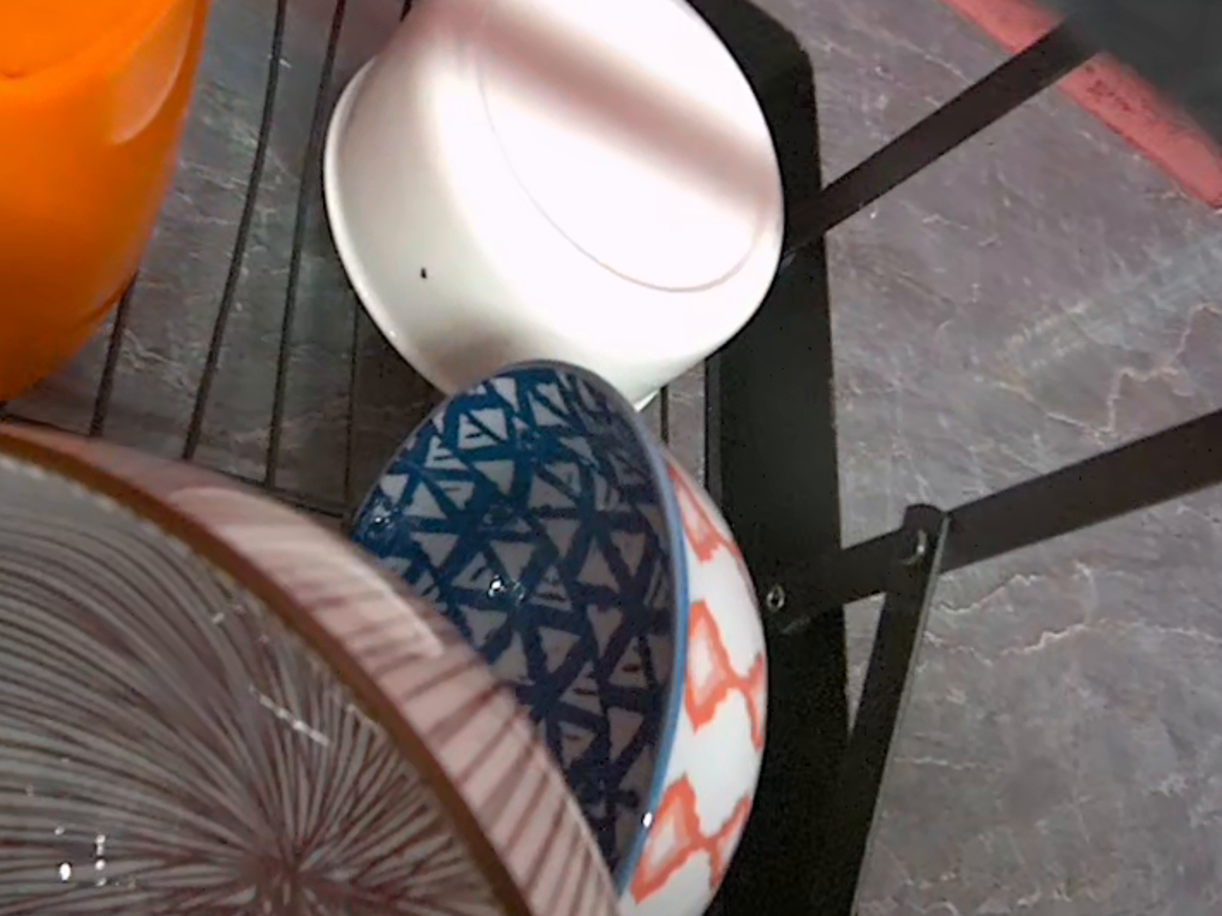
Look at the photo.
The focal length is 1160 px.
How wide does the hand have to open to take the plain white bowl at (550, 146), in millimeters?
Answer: 96 mm.
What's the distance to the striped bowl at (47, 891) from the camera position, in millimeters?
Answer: 135 mm.
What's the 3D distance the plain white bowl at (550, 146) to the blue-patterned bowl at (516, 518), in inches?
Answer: 2.9 in.
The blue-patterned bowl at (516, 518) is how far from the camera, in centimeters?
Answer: 25.0 cm.
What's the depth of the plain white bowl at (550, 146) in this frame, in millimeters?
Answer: 249 mm.
